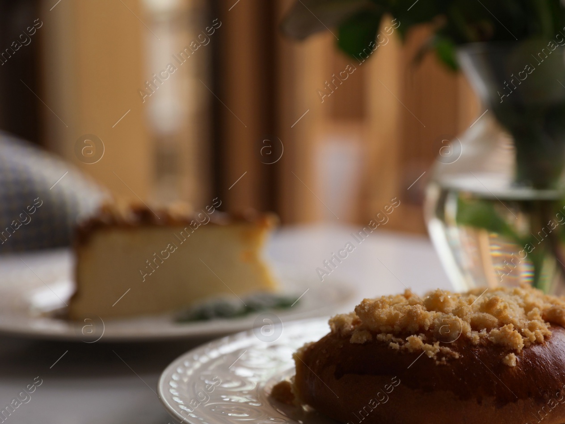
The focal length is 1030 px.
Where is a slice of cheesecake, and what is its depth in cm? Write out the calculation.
Pixel: (165, 260)
Endpoints: (75, 273), (263, 248)
Size in the image = √((263 − 75)² + (273 − 248)²) = 190 px
True size ≈ 11.3 cm
Depth = focal length × true size / size in the image = 1030 × 11.3 / 190 = 61.3 cm
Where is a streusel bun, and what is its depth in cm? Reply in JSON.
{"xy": [453, 364], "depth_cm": 39.0}
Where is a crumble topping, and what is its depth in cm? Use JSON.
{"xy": [466, 320], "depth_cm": 40.2}
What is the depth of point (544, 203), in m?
0.54
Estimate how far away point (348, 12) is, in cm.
55.8
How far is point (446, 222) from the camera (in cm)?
56.2
